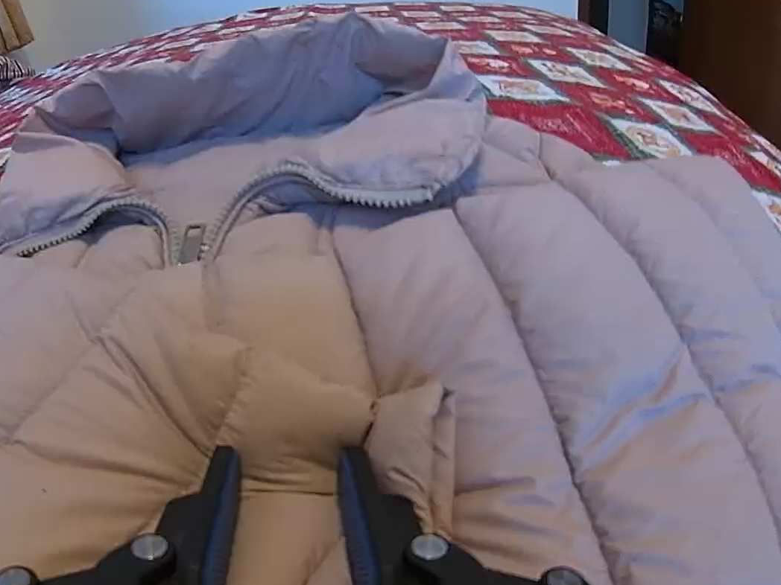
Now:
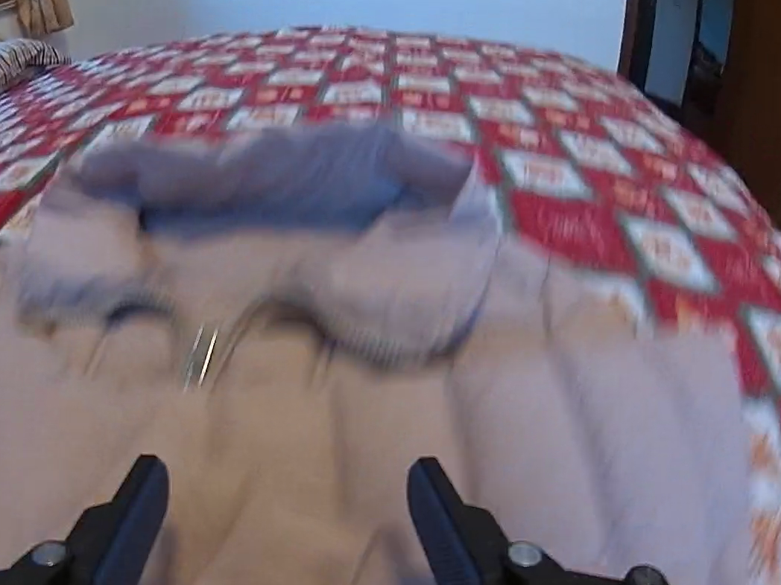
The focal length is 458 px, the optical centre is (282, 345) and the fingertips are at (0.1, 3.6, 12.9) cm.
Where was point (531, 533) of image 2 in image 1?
[587, 347]
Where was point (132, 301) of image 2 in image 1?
[112, 208]
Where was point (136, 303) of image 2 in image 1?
[117, 209]
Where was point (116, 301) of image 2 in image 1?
[96, 212]
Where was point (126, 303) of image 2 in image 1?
[106, 210]
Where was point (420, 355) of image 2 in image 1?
[425, 205]
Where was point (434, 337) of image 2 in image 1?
[437, 185]
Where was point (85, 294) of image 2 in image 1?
[62, 214]
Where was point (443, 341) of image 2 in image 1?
[446, 192]
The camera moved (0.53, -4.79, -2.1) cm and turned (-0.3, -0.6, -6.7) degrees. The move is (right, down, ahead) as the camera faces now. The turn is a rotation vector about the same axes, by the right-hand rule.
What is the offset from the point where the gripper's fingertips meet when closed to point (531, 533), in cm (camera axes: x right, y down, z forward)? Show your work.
In image 1: (587, 347)
Lens distortion: too large to triangulate
Depth by eye ≈ 12.5 cm
Right of the camera ≈ 8.2 cm
Down from the camera ≈ 6.2 cm
From the fingertips = (right, down, depth) - fingertips = (8.2, 6.2, 12.5) - (0.1, 3.6, 12.9) = (8.1, 2.6, -0.4) cm
Between the fingers? no
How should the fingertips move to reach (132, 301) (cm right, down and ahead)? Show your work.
In image 1: (112, 208)
Lens distortion: large, but it mostly cancels out here
Corrected for the turn = (112, 208) rotated by (0.3, 0.6, 6.7) degrees = (134, 187)
Shift in y = 187 - 301 = -114 px
Pixels from centre = 187 - 345 = -158 px
Depth = (focal length × move down - pixels from centre × move ahead) / shift = (458 × (-4.79) - (-158) × (-2.1)) / (-114) = (-2193.82 - 331.8) / (-114) = -2525.62 / (-114) = 22.2 cm
Right of the camera ≈ -7.6 cm
Down from the camera ≈ -2.3 cm
From the fingertips = (right, down, depth) - fingertips = (-7.6, -2.3, 22.2) - (0.1, 3.6, 12.9) = (-7.7, -5.9, 9.3) cm
Between the fingers? no
